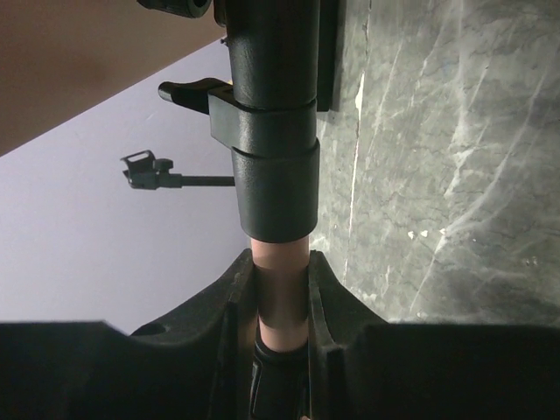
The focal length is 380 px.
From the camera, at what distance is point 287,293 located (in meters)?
0.117

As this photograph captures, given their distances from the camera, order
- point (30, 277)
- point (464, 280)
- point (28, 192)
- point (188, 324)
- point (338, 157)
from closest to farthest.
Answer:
point (188, 324)
point (464, 280)
point (338, 157)
point (28, 192)
point (30, 277)

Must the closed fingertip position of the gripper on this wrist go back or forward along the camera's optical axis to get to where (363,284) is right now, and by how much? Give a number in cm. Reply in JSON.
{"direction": "forward", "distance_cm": 7.4}

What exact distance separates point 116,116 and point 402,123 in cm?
63.9

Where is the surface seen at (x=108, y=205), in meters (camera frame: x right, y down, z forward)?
(-0.326, -0.009, 0.735)

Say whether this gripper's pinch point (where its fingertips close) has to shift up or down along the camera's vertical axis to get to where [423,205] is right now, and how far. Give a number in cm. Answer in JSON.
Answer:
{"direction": "up", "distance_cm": 2.0}

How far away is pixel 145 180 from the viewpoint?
0.560m

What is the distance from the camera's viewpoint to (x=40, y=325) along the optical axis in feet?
0.111

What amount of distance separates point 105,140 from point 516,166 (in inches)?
28.13

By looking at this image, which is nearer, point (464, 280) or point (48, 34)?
point (48, 34)

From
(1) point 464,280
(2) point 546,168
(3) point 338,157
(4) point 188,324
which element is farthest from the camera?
(3) point 338,157

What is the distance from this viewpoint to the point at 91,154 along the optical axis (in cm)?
70.3

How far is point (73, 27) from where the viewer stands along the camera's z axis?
9.7 cm

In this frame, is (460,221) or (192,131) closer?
(460,221)

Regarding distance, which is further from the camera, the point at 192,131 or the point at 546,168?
the point at 192,131

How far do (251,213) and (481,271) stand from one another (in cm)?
8.2

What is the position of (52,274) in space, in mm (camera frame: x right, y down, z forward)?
(-440, 125, 753)

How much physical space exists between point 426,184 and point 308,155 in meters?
0.082

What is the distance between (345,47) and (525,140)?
15.6 centimetres

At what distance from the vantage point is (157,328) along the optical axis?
0.070 meters

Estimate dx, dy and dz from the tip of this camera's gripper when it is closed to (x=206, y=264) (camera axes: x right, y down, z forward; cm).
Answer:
(-15.8, 9.8, 66.6)

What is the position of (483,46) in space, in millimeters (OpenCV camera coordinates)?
(67, -53, 120)

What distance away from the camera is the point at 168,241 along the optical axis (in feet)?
2.566

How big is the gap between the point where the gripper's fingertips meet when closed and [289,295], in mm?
34

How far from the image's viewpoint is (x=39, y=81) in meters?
0.097

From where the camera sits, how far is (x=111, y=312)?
0.803 m

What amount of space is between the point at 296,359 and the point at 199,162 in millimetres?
660
